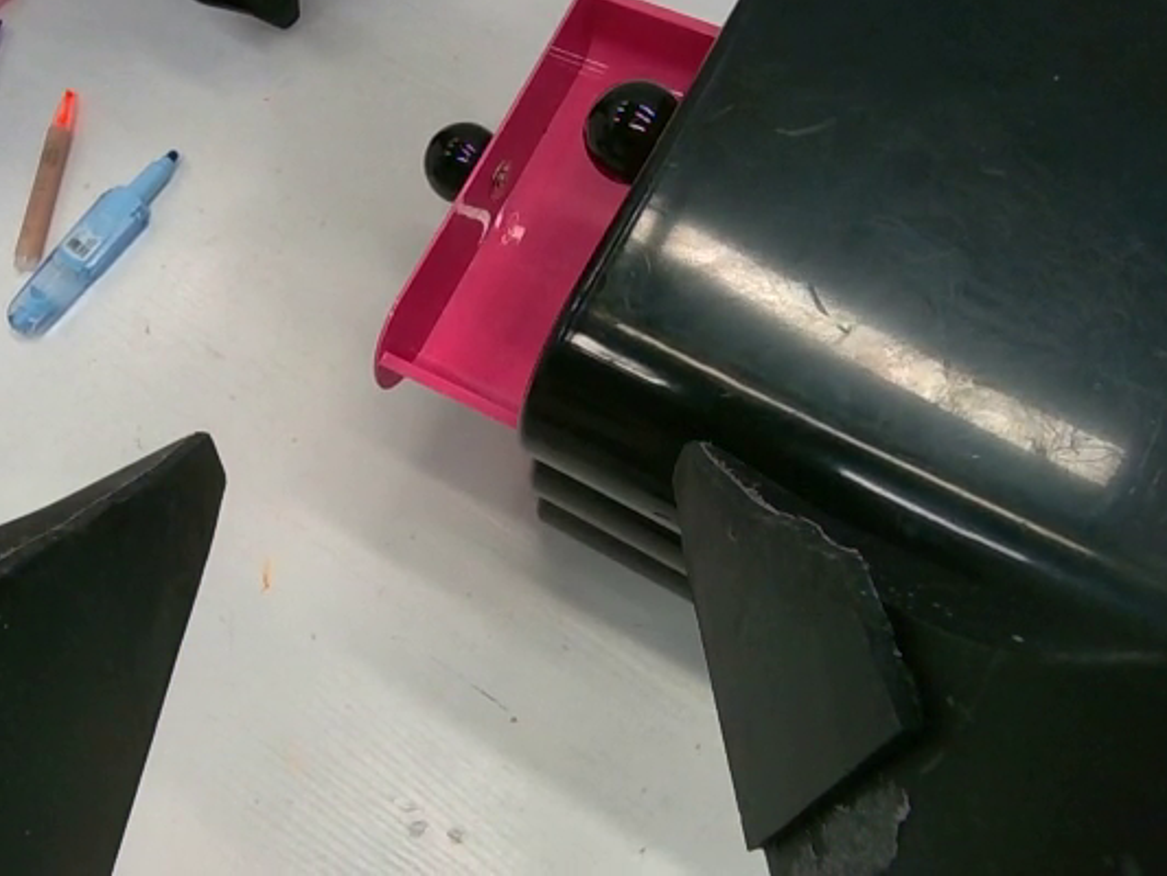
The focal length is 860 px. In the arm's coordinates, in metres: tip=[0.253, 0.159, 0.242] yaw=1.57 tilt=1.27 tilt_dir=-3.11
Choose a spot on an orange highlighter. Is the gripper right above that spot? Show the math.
Orange highlighter: at (31, 241)
Where the gripper would land: (524, 603)
Gap right in the image ≈ -0.249 m
Gap up in the image ≈ 0.176 m
Image right, in the arm's axes = (cos(yaw), sin(yaw)) = (cos(1.57), sin(1.57)) = (0.001, 1.000)
Image up, in the arm's axes = (-sin(yaw), cos(yaw)) = (-1.000, 0.001)
Move = gap right · image right + gap up · image up = -0.249 · (0.001, 1.000) + 0.176 · (-1.000, 0.001) = (-0.176, -0.249) m
New position = tip + move = (0.253, 0.159) + (-0.176, -0.249) = (0.077, -0.090) m
Distance to move = √((-0.176)² + (-0.249)²) = 0.305 m
Lined up (within 0.02 m)? 0.305 ≥ 0.02, so no
